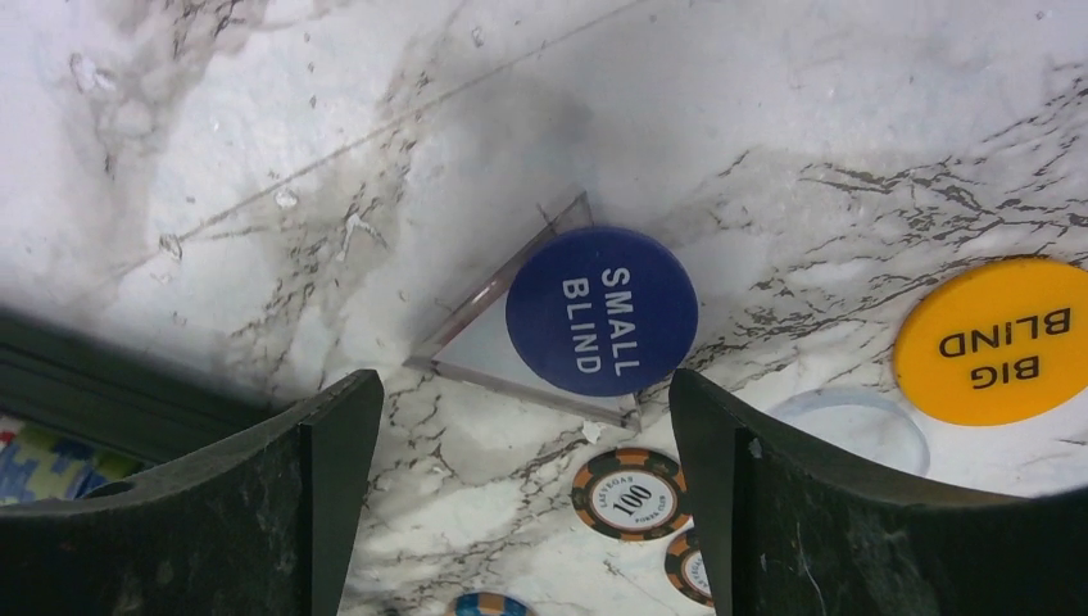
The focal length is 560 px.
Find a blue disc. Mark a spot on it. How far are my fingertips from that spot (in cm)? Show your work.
Where the fingertips would meet: at (527, 382), depth ≈ 14.9 cm
Blue disc: at (602, 302), depth ≈ 13.6 cm
Ahead = object depth - fingertip depth = 13.6 - 14.9 = -1.3 cm
Right of the fingertips ≈ 1.9 cm
Down from the fingertips ≈ -2.1 cm
Total distance = √(ahead² + right² + down²) = √((-1.3)² + 1.9² + (-2.1)²) = 3.1 cm
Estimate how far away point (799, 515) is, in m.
0.075
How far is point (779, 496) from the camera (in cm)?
8.1
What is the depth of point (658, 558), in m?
0.198
